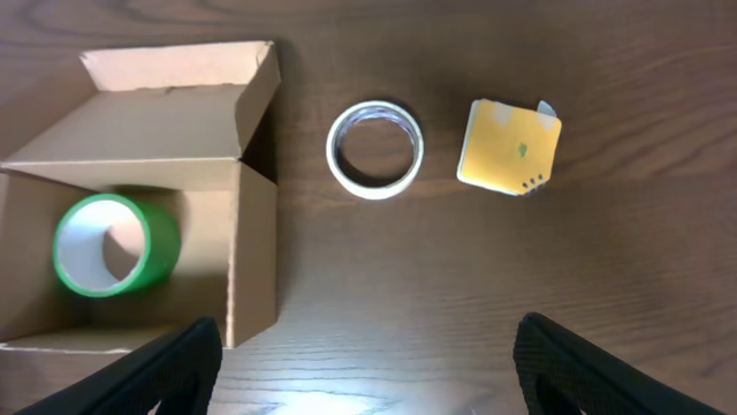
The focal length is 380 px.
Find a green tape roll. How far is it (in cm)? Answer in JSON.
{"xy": [104, 209], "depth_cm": 34.0}
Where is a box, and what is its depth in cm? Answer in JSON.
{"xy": [134, 125], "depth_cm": 32.4}
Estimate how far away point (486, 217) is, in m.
0.355
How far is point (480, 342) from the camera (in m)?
0.340
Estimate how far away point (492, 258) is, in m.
0.350
